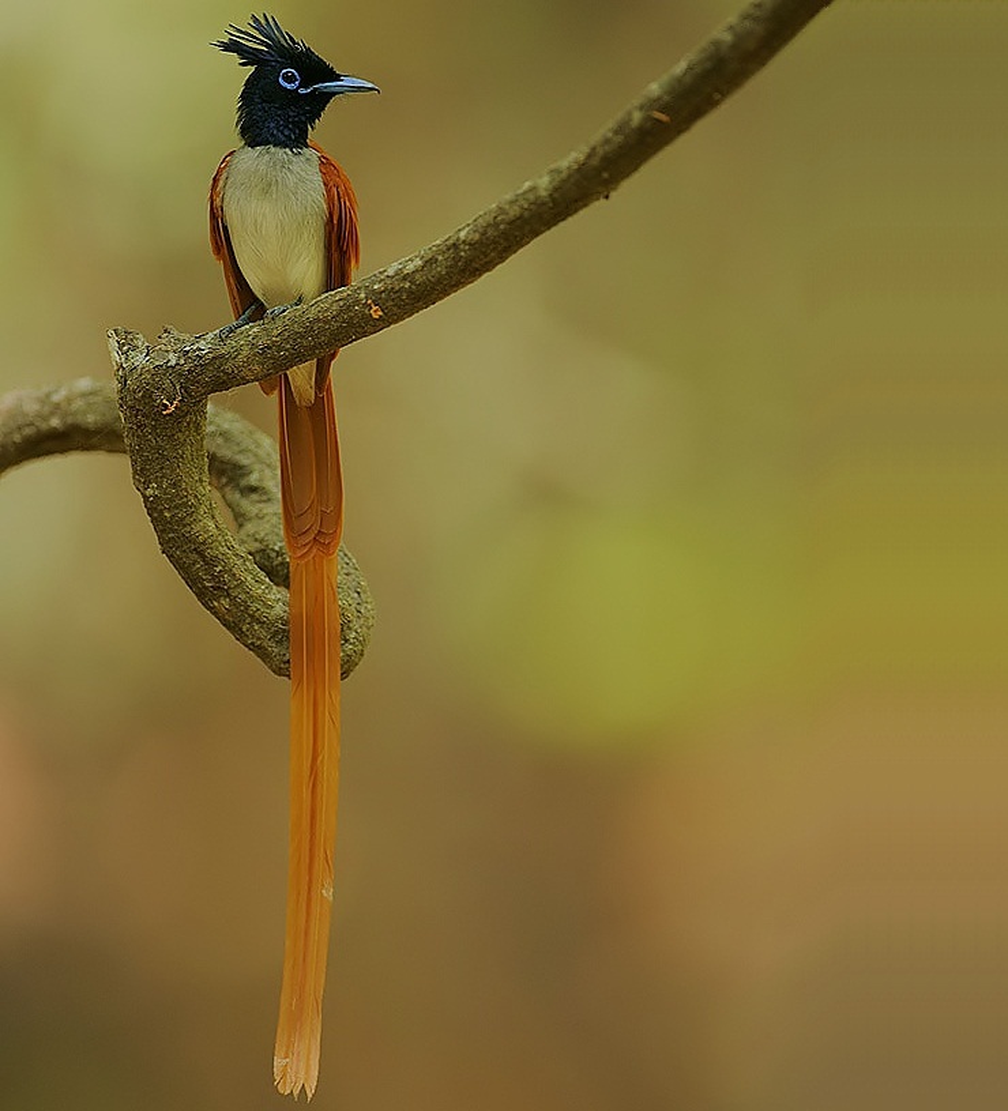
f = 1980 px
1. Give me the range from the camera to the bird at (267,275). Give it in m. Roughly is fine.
0.76
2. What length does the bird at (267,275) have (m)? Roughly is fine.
0.41
